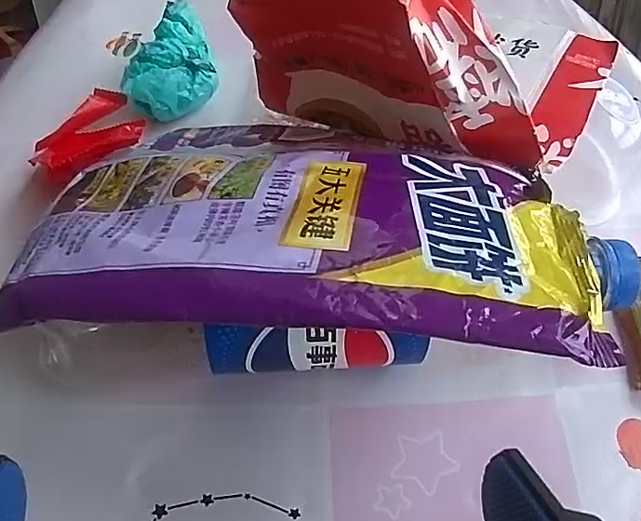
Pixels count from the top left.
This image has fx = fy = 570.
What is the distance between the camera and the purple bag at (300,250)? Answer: 6.3 inches.
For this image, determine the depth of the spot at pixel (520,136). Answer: 8.3 inches.
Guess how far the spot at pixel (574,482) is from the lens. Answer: 7.5 inches.
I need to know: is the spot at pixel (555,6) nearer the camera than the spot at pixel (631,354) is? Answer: No.
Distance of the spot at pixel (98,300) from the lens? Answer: 6.3 inches.
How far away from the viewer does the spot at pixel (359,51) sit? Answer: 8.6 inches.
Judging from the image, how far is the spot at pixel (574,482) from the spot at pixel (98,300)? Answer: 7.1 inches.
